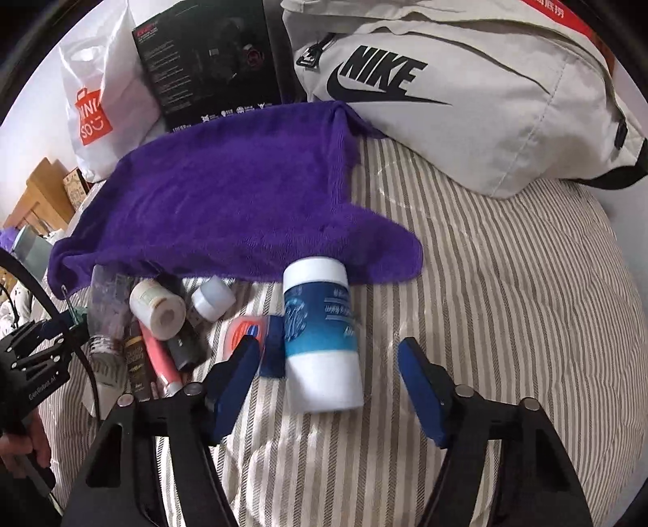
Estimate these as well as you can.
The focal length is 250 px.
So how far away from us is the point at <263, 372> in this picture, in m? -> about 0.120 m
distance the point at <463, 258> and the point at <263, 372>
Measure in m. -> about 0.148 m
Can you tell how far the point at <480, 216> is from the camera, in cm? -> about 17.7 cm
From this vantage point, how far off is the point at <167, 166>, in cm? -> about 25.8 cm
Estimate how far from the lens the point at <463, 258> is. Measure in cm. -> about 15.8 cm
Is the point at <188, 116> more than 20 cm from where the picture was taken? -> yep
